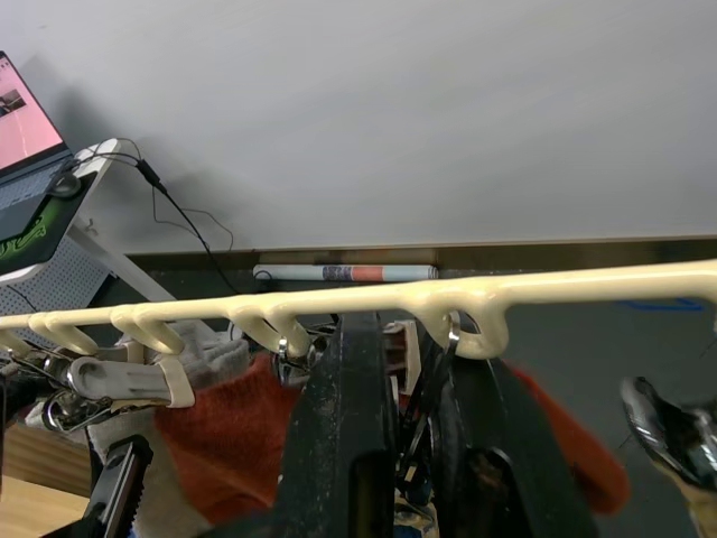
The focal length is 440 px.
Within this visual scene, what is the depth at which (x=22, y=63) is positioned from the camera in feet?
3.230

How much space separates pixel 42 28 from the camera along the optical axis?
90.7cm

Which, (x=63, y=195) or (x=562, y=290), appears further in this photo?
(x=63, y=195)

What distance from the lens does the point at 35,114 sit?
946 millimetres

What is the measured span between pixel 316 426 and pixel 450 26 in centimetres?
79.8

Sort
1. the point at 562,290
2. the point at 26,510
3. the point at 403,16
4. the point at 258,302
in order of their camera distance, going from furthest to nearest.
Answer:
the point at 403,16 > the point at 26,510 > the point at 258,302 > the point at 562,290

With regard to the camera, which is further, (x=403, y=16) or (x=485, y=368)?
(x=403, y=16)

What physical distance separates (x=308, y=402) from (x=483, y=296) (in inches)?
1.24

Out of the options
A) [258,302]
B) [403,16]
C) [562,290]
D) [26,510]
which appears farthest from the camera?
[403,16]

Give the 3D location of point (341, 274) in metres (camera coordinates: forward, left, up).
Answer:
(1.231, 0.050, -0.022)

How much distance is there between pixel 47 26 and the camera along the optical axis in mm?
899

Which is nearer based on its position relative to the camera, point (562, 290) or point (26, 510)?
point (562, 290)

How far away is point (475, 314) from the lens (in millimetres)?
69

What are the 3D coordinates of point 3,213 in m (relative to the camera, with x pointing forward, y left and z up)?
(0.939, 0.772, 0.114)

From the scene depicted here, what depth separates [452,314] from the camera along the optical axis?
0.073 meters

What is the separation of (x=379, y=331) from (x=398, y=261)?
1.150 meters

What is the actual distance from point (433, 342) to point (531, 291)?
2.0 centimetres

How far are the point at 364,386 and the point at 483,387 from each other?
19 mm

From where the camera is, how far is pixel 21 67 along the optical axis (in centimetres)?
99.6

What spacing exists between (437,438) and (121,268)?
3.512ft

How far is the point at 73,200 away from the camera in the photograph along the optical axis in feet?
2.880

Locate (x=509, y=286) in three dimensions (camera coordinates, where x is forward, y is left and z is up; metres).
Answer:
(0.066, -0.023, -0.003)

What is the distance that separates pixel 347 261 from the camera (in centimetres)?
128.5
